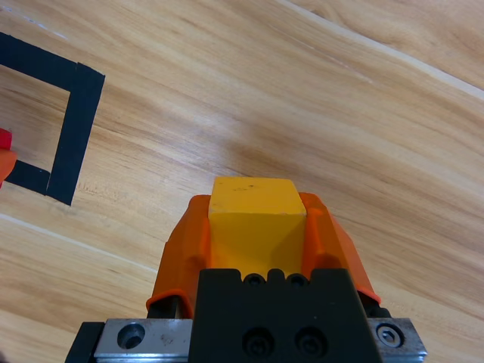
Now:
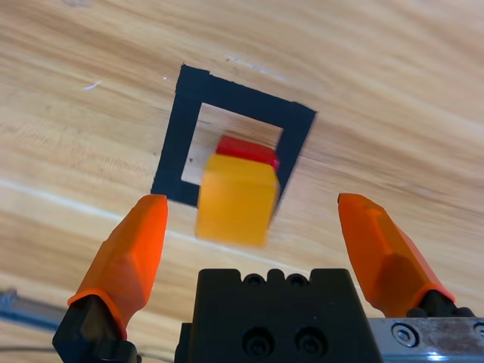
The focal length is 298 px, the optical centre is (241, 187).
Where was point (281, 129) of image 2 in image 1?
[68, 93]
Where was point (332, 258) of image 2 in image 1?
[143, 244]
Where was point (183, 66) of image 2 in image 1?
out of view
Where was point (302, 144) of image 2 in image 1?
[93, 111]
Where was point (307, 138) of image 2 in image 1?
[98, 104]
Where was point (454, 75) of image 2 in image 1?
[248, 44]
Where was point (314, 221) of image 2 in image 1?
[119, 200]
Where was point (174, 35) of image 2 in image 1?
out of view
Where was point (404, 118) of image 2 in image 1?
[201, 89]
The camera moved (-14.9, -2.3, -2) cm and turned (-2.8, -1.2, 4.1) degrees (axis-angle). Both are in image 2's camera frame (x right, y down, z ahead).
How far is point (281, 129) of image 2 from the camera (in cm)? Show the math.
In image 1: (68, 93)
Lens distortion: small
With the camera's turn undone = (68, 93) rotated by (2.8, 1.2, -4.1) degrees = (67, 91)
Disparity in x = 67 - 281 = -214 px
Pixels from centre = 67 - 241 = -174 px
Depth = (focal length * move right - pixels from centre * move ahead) / disparity = (298 * (-14.9) - (-174) * (-2)) / (-214) = (-4440.2 - 348) / (-214) = -4788.2 / (-214) = 22.4 cm
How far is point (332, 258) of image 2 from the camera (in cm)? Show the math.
In image 1: (143, 244)
Lens distortion: small
With the camera's turn undone = (143, 244) rotated by (2.8, 1.2, -4.1) degrees = (154, 235)
Disparity in x = 154 - 332 = -178 px
Pixels from centre = 154 - 241 = -87 px
Depth = (focal length * move right - pixels from centre * move ahead) / disparity = (298 * (-14.9) - (-87) * (-2)) / (-178) = (-4440.2 - 174) / (-178) = -4614.2 / (-178) = 25.9 cm
